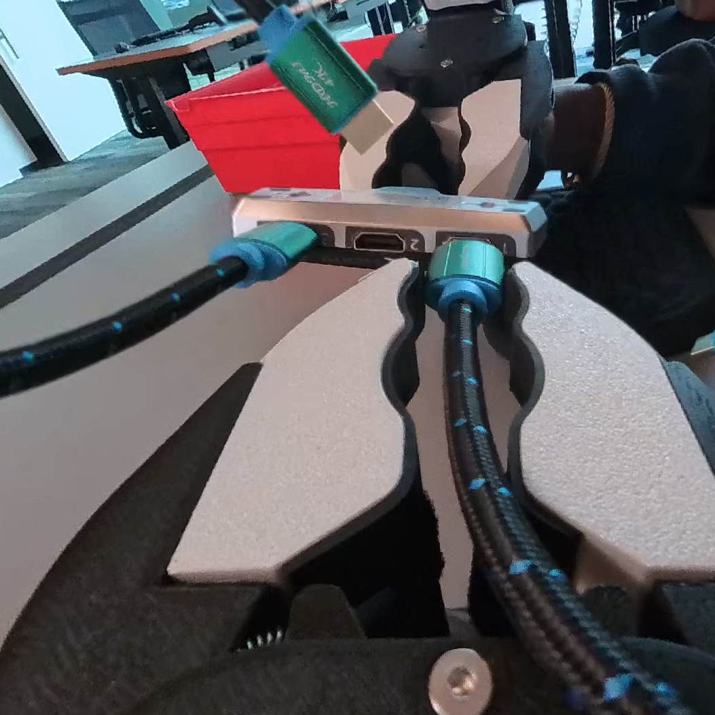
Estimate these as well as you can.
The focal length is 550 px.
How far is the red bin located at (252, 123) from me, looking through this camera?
20.4 in, roughly.

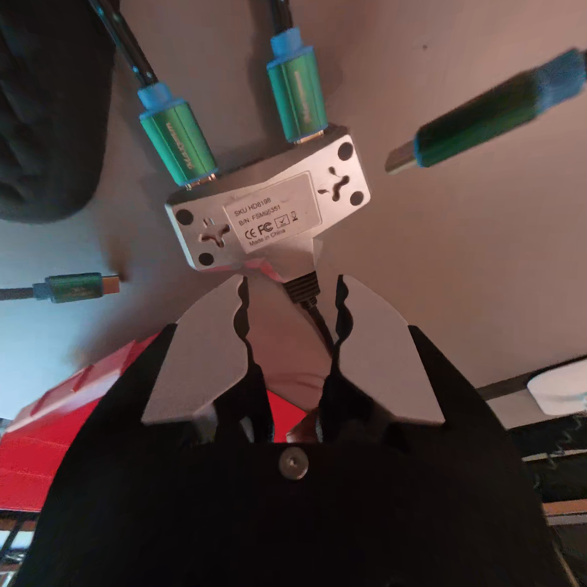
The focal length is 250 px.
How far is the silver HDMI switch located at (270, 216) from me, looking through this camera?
4.7 in, roughly.

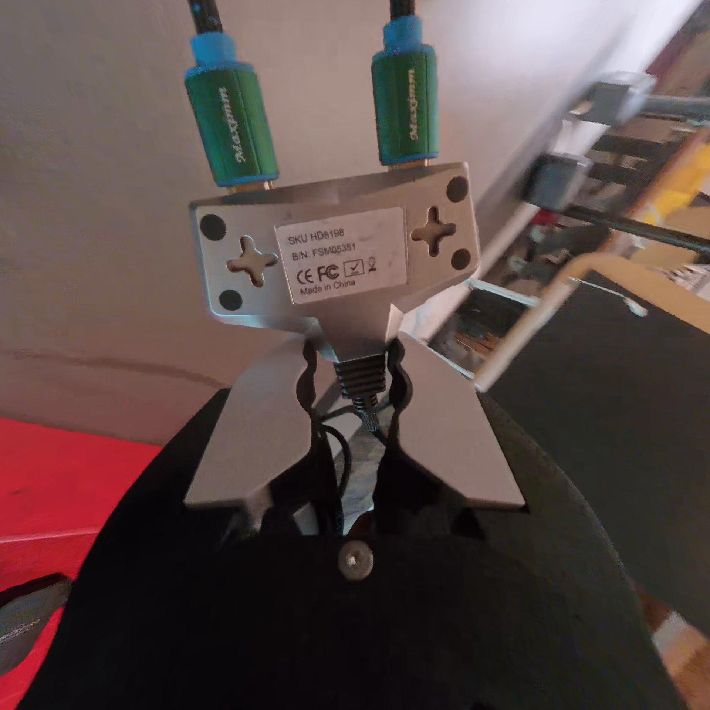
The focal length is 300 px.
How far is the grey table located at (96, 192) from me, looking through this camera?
6.6 in, roughly.

